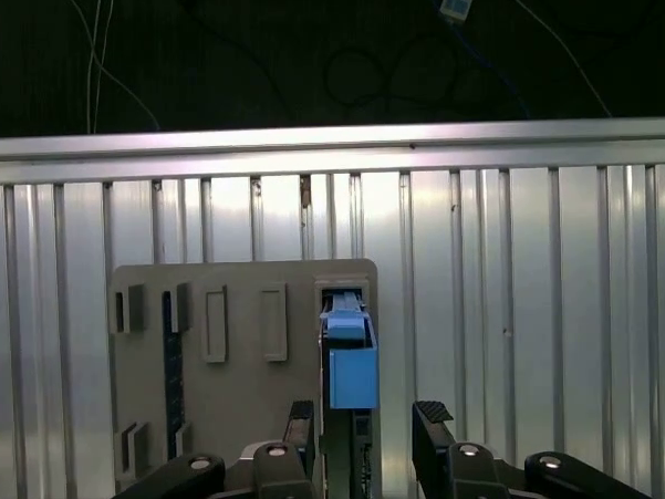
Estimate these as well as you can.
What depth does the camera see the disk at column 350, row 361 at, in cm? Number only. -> 19.1
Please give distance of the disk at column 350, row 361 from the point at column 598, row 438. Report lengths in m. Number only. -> 0.283
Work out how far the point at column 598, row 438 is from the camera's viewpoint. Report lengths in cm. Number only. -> 35.0
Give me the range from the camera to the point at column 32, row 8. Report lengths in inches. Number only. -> 47.0
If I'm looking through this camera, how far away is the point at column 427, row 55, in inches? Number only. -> 45.9
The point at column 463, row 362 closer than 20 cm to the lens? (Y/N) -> N
